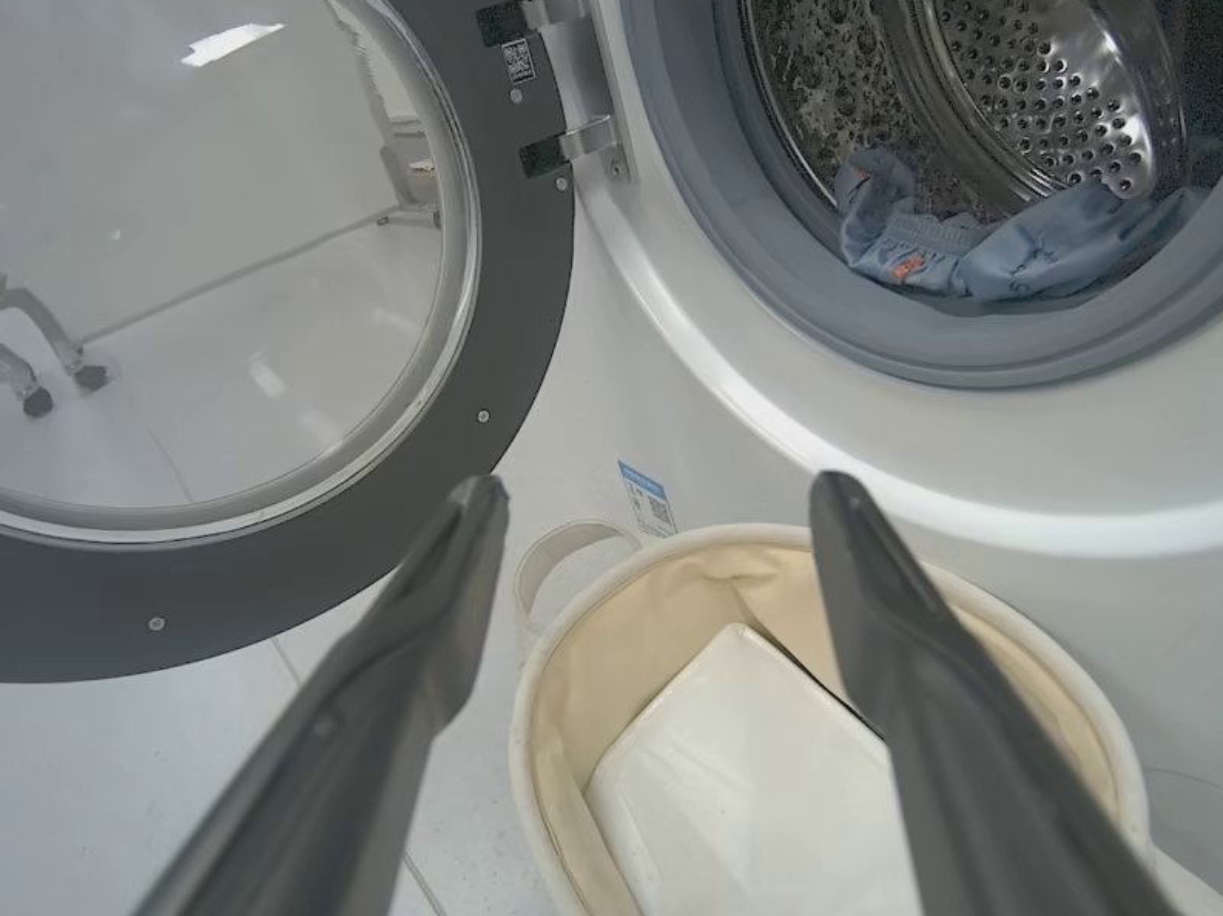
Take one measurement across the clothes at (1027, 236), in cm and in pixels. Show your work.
Physical size ≈ 15.9 cm
Endpoints: (843, 214), (1141, 251)
Size in pixels = √((1141 - 843)² + (251 - 214)²) = 300 px
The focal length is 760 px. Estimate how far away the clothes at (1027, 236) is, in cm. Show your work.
Depth = focal length × physical size / size in pixels = 760 × 15.9 / 300 = 40.3 cm
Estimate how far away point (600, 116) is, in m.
0.47
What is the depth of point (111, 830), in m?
0.61
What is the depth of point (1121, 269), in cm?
34.6
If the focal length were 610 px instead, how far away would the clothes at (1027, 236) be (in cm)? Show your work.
Depth = focal length × physical size / size in pixels = 610 × 15.9 / 300 = 32.3 cm
